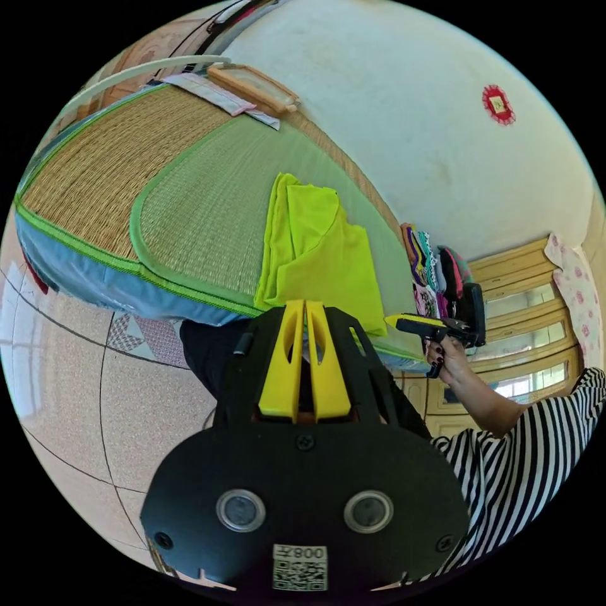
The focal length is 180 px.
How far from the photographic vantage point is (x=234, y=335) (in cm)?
31.3

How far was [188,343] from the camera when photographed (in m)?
0.41
